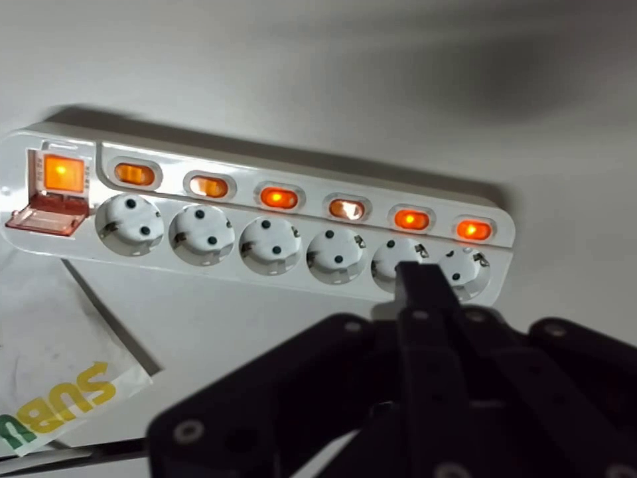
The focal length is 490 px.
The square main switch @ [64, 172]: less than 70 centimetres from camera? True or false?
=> true
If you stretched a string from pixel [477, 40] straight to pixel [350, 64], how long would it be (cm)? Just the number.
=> 8.0
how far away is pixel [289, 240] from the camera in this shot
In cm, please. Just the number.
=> 31.7
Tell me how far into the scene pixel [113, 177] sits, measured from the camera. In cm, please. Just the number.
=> 28.6
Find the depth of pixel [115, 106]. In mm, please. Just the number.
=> 303
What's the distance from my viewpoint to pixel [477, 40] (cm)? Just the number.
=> 29.8
